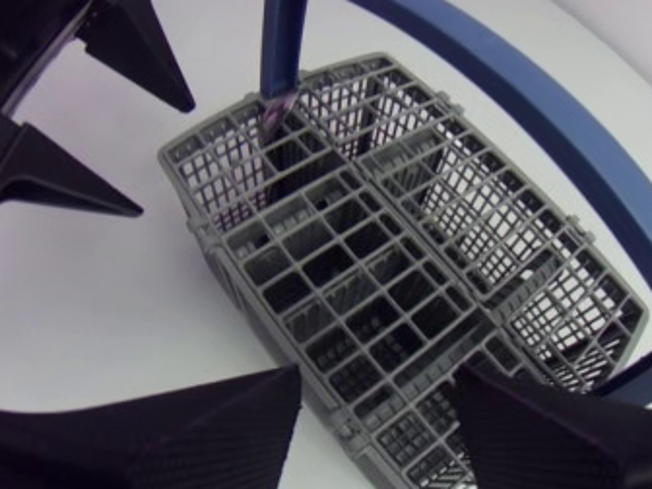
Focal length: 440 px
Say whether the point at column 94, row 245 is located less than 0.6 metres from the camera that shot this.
Yes
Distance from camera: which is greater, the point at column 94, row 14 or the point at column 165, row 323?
The point at column 165, row 323
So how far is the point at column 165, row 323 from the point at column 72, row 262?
0.099 metres
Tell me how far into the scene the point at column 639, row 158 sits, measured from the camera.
0.394 metres
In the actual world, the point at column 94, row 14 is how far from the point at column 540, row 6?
0.611 metres
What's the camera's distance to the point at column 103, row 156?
0.357 metres
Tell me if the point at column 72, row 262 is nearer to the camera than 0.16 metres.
No
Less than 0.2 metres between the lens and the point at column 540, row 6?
No
